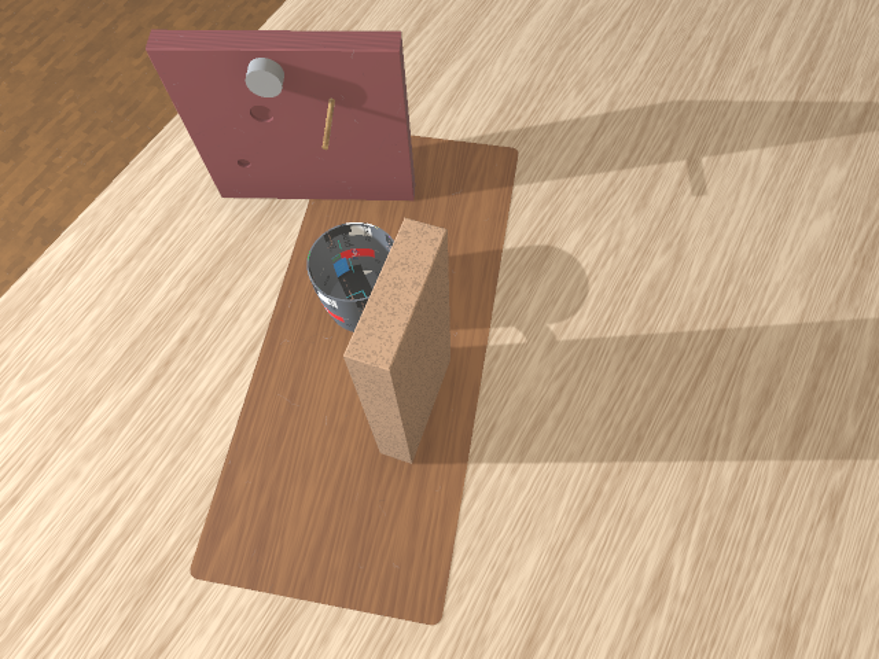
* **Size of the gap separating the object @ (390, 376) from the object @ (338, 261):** 0.011 metres
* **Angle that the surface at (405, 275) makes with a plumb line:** 90 deg
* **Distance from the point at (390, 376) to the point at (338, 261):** 0.258 metres
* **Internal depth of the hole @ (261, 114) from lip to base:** 0.003 metres
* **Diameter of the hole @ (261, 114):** 0.020 metres
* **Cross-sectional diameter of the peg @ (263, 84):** 0.028 metres
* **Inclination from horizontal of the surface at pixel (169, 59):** 90 deg
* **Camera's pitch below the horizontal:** 64 deg
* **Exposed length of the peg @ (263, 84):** 0.013 metres
